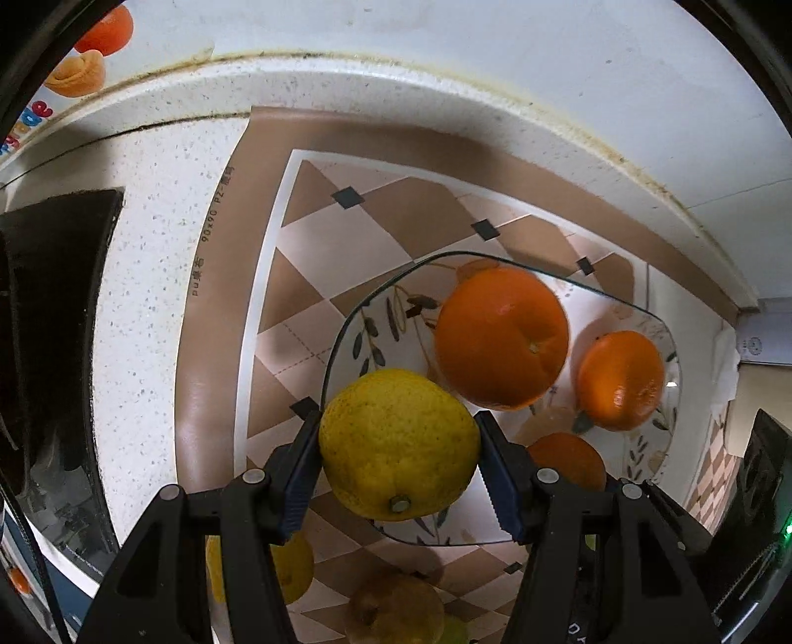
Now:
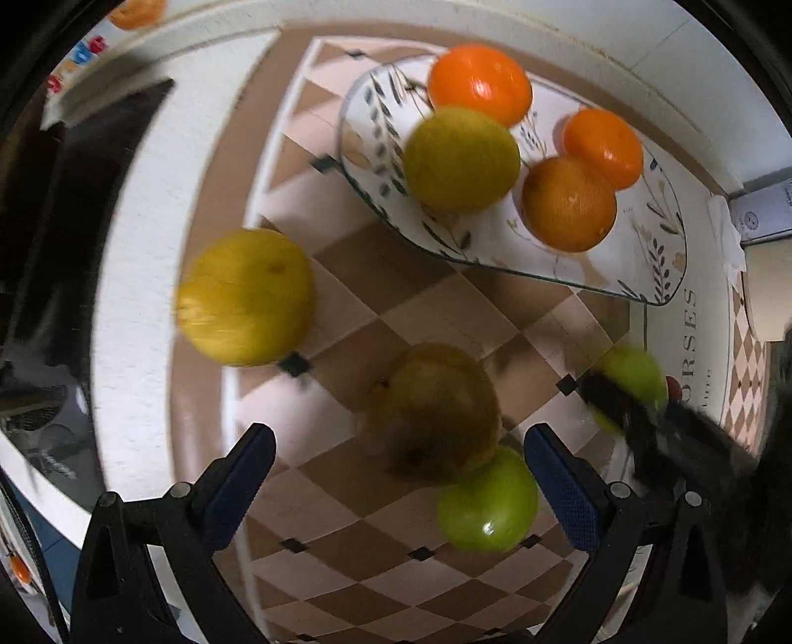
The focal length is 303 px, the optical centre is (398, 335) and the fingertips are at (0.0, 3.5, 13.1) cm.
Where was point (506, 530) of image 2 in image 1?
out of view
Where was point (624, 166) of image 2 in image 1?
[634, 411]
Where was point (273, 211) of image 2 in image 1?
[259, 460]
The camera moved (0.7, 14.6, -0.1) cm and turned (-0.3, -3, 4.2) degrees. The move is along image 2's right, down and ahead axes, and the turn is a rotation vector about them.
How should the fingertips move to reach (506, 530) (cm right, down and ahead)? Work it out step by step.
Match in image 1: out of view, so can't triangulate
Depth ~ 11.6 cm
Right of the camera ~ 5.1 cm
Down from the camera ~ 9.3 cm
Offset = (right, down, depth) - fingertips = (5.1, 9.3, 11.6) - (0.0, 3.5, 13.1) = (5.1, 5.8, -1.5) cm
Between the fingers? no
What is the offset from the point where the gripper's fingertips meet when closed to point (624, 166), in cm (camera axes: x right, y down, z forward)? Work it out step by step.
Match in image 1: (634, 411)
Lens distortion: too large to triangulate
Depth ~ 13.0 cm
Right of the camera ~ 14.4 cm
Down from the camera ~ -10.8 cm
Offset = (right, down, depth) - fingertips = (14.4, -10.8, 13.0) - (0.0, 3.5, 13.1) = (14.4, -14.3, -0.1) cm
Between the fingers? no
